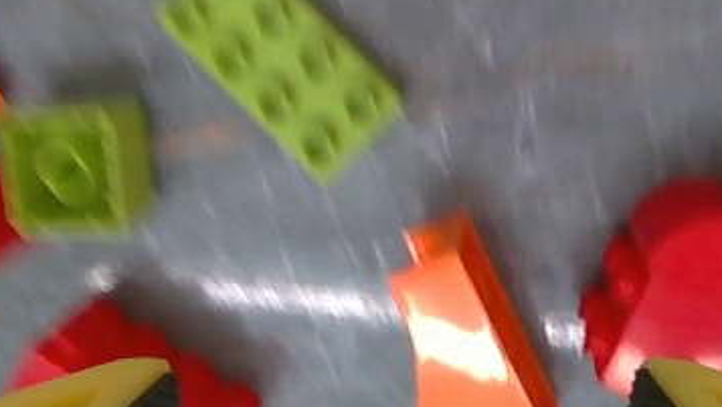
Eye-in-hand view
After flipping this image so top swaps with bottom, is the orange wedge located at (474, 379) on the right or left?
right
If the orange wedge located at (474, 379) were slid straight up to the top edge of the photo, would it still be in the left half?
no
